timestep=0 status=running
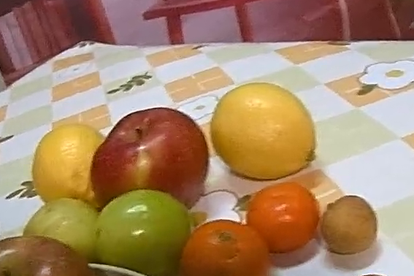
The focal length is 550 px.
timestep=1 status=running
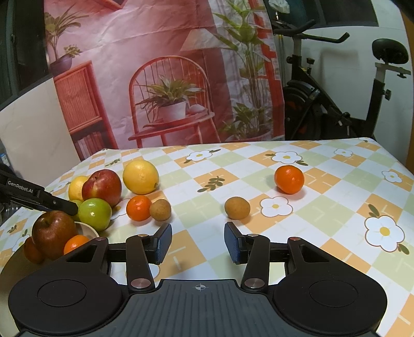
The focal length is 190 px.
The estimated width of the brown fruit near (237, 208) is 0.029 m.
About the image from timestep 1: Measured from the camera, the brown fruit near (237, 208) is 0.204 m away.
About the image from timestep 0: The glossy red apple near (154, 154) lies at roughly 0.279 m from the camera.
